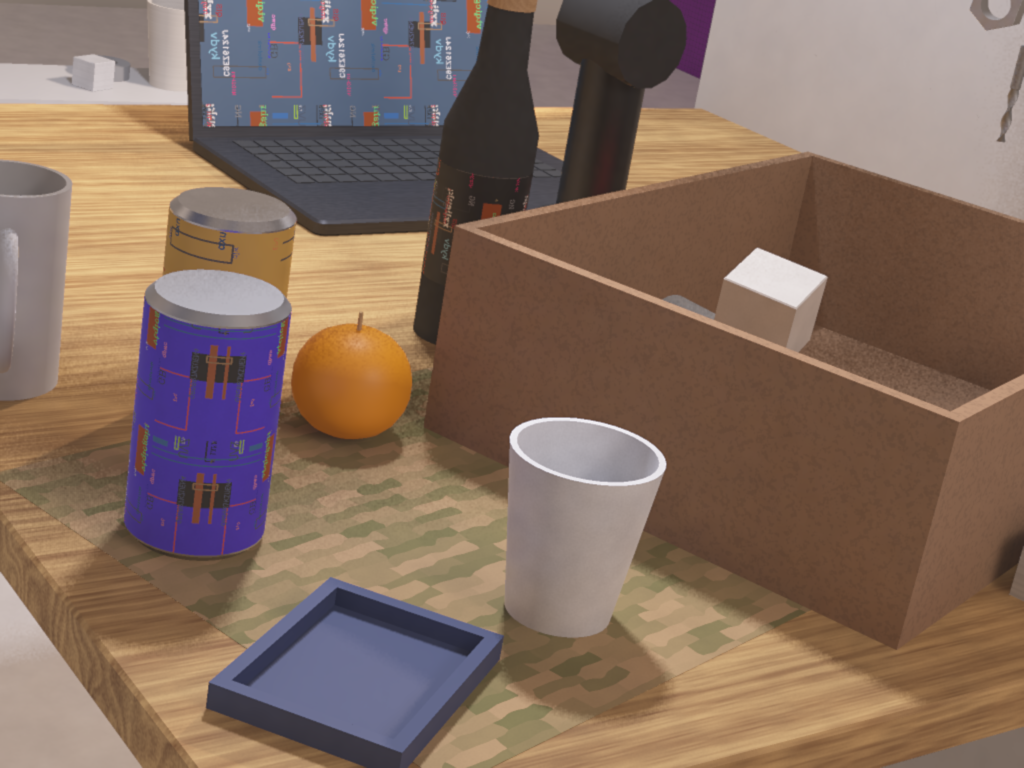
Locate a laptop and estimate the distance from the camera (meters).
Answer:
(335, 104), 1.532 meters

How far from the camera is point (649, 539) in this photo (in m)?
0.930

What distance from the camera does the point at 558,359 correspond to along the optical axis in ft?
3.115

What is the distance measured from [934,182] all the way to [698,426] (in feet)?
2.825

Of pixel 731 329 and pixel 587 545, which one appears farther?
pixel 731 329

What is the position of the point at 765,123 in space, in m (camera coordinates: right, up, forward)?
(0.262, 0.270, 1.864)

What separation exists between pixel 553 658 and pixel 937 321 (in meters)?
0.543

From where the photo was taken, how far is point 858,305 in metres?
1.273

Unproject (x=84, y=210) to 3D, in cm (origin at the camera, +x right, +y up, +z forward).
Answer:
(-30.4, 12.3, 128.0)

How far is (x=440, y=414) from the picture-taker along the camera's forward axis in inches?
39.68

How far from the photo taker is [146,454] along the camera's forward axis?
815 millimetres

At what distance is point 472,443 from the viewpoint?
3.273 ft

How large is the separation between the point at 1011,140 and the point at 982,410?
83.3 centimetres

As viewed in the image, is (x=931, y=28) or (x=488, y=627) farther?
(x=931, y=28)

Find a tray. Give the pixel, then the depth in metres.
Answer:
(357, 675), 0.755 metres

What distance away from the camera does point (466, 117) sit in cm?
109.5

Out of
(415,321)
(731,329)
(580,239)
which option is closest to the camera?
(731,329)

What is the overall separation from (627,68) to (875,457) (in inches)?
19.37

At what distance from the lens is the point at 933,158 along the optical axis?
1681 mm
